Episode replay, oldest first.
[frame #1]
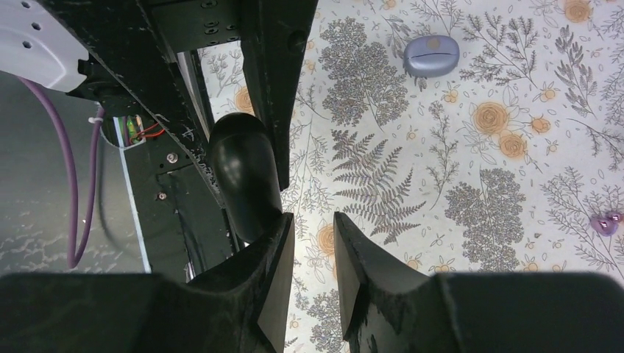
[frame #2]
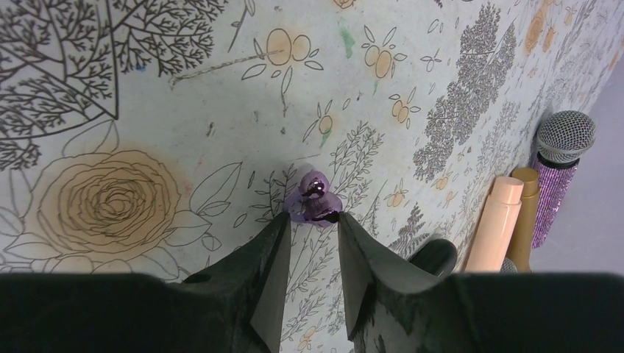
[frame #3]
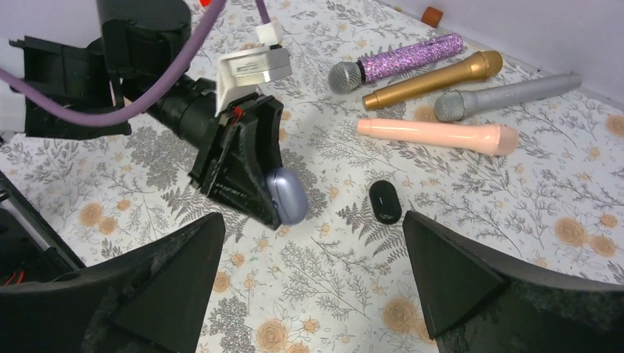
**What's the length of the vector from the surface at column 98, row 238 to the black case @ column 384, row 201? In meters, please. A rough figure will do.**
0.45 m.

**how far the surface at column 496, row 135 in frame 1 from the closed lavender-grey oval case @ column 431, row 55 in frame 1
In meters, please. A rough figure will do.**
0.12 m.

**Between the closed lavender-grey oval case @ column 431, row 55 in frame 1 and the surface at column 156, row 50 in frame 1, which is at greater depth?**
The closed lavender-grey oval case @ column 431, row 55 in frame 1.

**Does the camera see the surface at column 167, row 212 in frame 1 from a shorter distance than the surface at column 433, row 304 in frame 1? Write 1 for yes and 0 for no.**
0

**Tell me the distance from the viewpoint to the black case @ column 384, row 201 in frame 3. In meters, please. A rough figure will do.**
0.45 m.

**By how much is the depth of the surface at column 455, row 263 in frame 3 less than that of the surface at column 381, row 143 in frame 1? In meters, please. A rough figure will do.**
0.30 m.

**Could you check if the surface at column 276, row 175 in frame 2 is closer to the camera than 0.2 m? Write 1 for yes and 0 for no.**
1

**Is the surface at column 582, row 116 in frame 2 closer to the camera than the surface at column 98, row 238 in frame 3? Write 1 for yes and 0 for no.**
1

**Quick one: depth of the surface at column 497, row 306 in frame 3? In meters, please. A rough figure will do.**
0.07 m.

